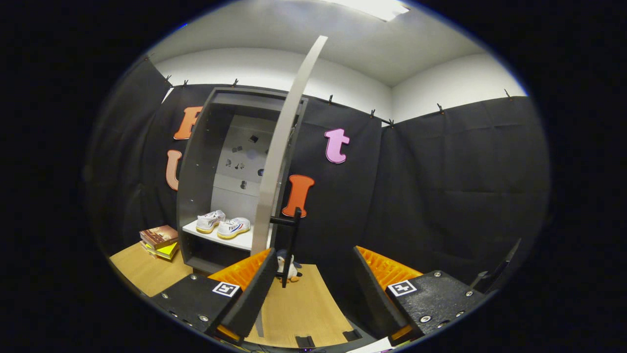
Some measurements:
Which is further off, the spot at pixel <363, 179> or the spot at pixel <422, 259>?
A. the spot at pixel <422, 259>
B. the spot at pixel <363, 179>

B

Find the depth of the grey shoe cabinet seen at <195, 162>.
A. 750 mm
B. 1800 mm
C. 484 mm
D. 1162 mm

C

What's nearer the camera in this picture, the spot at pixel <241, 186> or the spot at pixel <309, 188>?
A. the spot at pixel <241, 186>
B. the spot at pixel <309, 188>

A

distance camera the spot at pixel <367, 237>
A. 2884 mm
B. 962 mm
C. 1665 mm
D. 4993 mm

B

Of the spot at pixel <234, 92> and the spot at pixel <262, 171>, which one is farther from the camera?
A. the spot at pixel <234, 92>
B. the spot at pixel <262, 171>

B

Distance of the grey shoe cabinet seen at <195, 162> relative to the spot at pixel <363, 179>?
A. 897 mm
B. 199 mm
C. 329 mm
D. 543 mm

A

